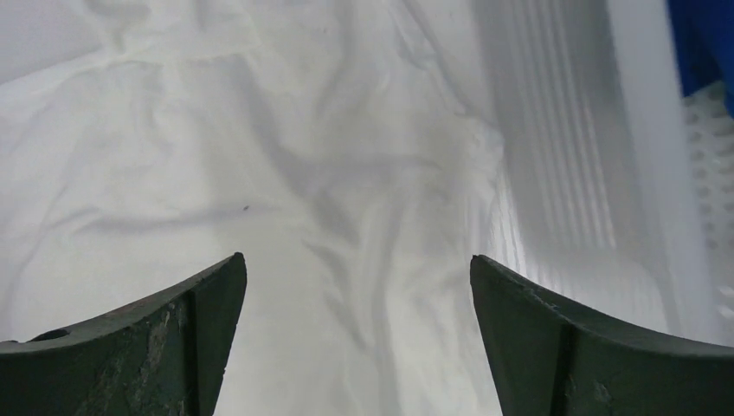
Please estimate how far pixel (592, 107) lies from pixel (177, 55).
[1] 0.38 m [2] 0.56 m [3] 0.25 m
[3]
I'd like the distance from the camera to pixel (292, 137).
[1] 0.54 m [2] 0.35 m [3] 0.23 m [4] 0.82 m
[3]
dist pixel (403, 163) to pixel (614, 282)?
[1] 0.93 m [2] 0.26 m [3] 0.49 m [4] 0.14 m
[4]
